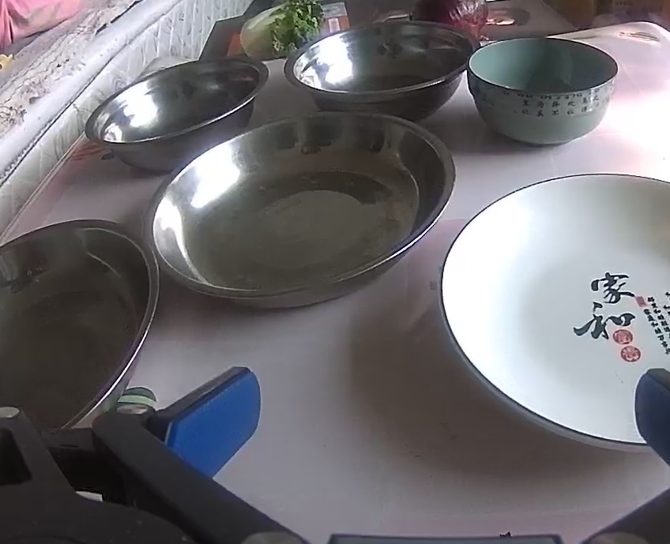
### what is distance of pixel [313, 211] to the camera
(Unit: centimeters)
39.6 cm

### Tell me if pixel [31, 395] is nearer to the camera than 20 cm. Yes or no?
no

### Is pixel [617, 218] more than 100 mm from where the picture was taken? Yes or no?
yes

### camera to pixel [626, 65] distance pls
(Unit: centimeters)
50.3 cm

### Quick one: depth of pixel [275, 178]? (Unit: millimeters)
429 mm

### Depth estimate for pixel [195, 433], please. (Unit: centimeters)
10.4 cm

